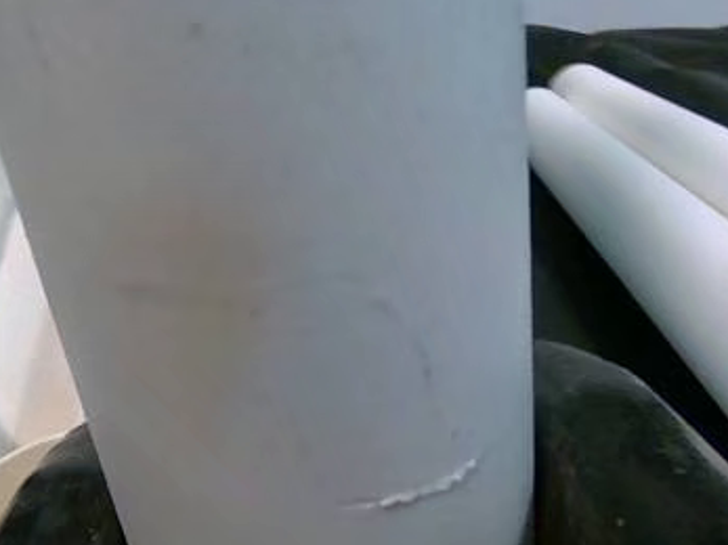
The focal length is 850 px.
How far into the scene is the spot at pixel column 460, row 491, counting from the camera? The spot at pixel column 460, row 491 sits about 61 millimeters away.
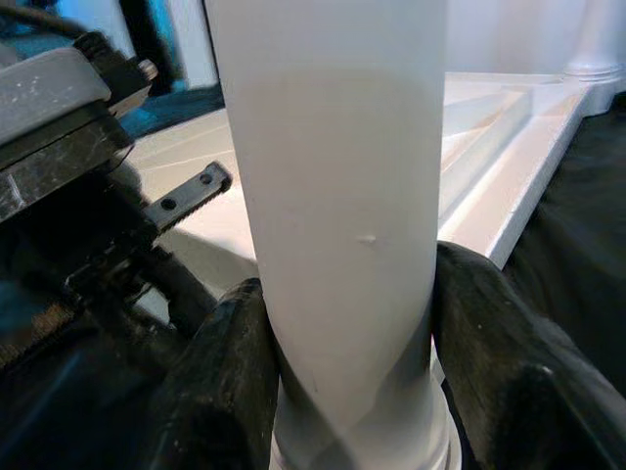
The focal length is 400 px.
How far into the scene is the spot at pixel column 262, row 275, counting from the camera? The spot at pixel column 262, row 275 sits about 72 millimeters away.
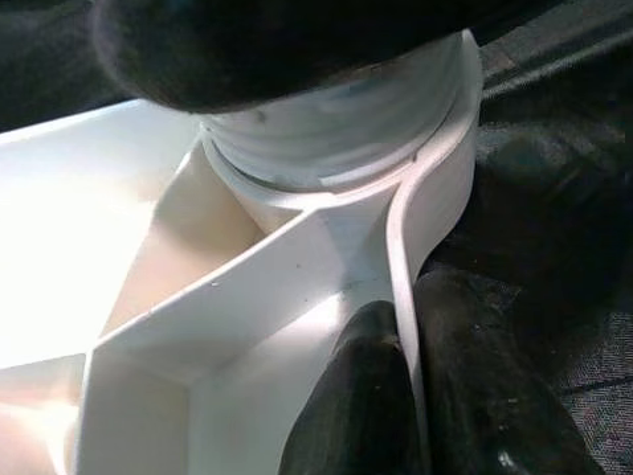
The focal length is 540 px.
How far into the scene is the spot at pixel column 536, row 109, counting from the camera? The spot at pixel column 536, row 109 sits about 132 millimeters away.
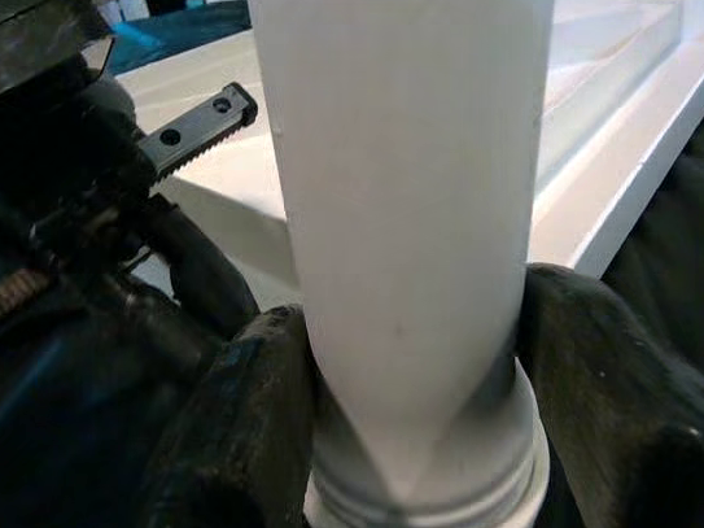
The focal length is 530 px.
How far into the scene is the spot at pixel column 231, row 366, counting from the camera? The spot at pixel column 231, row 366 sits about 74 millimeters away.
